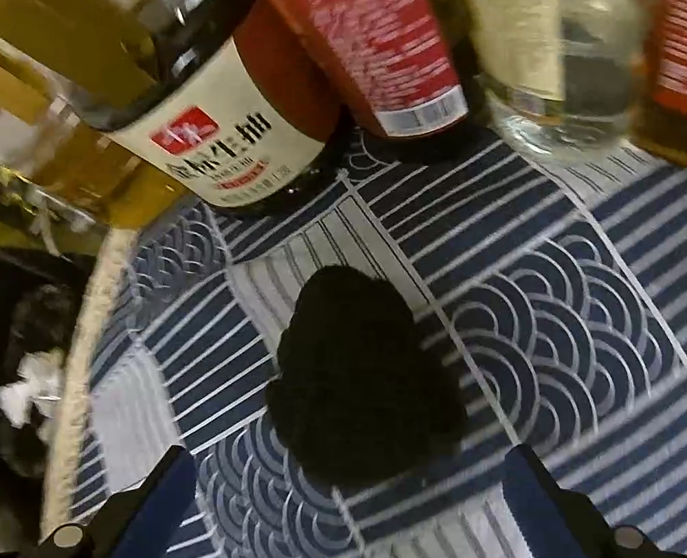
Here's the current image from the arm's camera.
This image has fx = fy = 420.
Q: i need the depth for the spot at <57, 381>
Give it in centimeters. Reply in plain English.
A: The depth of the spot at <57, 381> is 41.8 cm.
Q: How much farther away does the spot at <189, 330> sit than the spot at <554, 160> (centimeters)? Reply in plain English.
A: Taking the spot at <554, 160> as the reference, the spot at <189, 330> is farther away by 5.6 cm.
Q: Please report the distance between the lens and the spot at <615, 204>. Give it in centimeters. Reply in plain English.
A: From where the picture was taken, the spot at <615, 204> is about 14.9 cm away.
